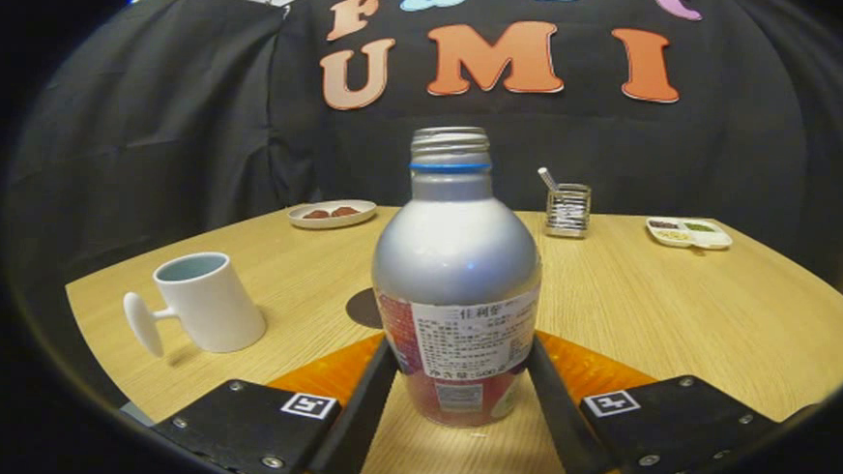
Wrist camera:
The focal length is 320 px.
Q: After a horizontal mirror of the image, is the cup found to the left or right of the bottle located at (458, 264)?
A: Right.
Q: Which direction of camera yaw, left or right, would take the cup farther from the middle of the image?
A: Right.
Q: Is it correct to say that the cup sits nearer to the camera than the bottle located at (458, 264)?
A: No.
